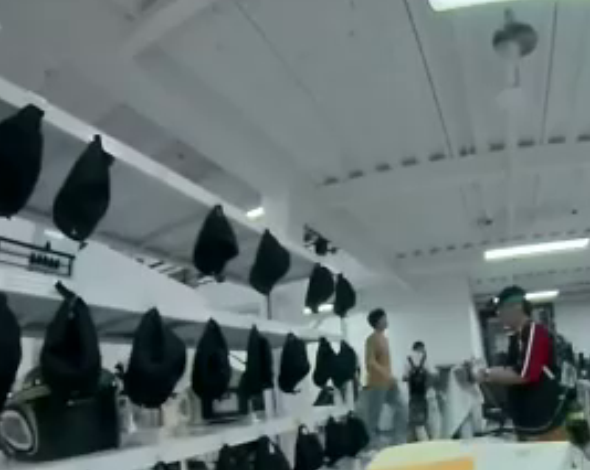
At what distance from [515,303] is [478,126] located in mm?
1390

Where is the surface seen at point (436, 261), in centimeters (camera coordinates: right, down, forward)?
(190.7, 29.9, 444.7)

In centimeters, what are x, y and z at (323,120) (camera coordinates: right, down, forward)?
(16.9, -81.9, 255.9)

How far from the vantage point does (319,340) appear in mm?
1755

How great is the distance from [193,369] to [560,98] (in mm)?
2607

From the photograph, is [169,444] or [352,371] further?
[352,371]

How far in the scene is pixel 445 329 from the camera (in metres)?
4.432

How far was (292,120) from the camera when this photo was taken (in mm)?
2586

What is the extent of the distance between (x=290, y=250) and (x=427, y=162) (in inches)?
65.20

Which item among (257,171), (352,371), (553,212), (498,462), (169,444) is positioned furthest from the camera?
(553,212)

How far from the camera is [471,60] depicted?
1.848m

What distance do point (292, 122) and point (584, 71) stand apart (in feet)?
6.455

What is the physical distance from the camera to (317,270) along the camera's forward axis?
1895 mm

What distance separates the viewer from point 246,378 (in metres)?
1.264

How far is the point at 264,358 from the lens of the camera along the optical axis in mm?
1320

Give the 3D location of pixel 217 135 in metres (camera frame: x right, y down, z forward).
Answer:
(-0.508, -0.638, 2.406)

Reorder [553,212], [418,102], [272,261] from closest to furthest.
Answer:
[272,261], [418,102], [553,212]

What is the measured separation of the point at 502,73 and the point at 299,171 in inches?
69.50

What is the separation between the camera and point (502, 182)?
285.8 centimetres

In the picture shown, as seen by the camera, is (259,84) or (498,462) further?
(259,84)

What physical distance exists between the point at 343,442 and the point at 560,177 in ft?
9.966

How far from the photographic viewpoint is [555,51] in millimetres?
1600

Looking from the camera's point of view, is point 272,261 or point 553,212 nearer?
point 272,261
